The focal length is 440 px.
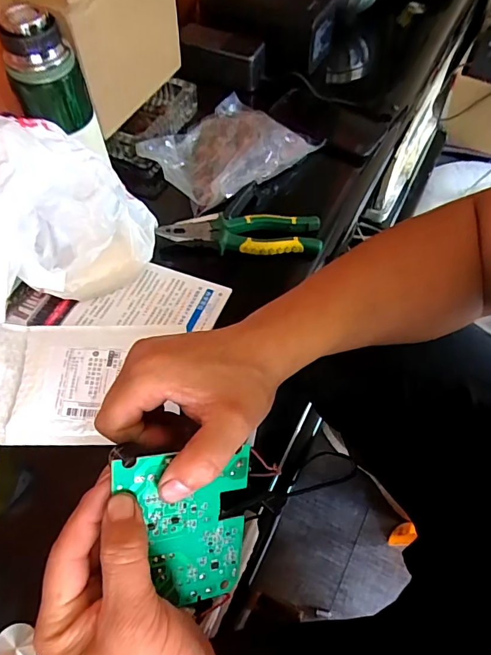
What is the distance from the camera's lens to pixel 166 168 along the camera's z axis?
0.556 metres

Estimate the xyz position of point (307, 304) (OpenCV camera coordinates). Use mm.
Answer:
(43, -10, 309)

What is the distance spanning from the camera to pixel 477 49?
1.158 m

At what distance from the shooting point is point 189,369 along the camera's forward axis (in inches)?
9.89

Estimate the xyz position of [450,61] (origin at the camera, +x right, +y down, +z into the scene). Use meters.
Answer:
(0.463, -0.572, 1.094)

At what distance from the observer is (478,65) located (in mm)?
1147

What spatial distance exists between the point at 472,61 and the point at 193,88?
0.834 metres

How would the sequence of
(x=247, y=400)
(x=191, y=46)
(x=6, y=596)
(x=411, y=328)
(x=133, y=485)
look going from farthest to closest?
(x=191, y=46) → (x=6, y=596) → (x=411, y=328) → (x=247, y=400) → (x=133, y=485)

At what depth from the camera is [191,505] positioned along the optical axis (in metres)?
0.243

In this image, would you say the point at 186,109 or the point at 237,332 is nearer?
the point at 237,332

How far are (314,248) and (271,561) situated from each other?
1.656 feet

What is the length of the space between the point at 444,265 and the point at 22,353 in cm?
40.3

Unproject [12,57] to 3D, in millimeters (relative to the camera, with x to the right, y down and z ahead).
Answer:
(-199, -220, 415)

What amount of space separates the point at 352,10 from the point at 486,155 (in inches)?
23.97

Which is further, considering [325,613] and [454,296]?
[325,613]

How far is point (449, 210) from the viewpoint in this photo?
371mm

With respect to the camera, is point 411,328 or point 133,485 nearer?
point 133,485

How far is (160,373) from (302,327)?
0.335 feet

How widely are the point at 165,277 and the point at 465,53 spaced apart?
3.372 feet

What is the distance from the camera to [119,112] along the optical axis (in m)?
0.655

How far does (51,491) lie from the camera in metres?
0.670

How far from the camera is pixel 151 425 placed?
10.51 inches

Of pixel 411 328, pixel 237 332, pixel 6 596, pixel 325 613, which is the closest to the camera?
pixel 237 332
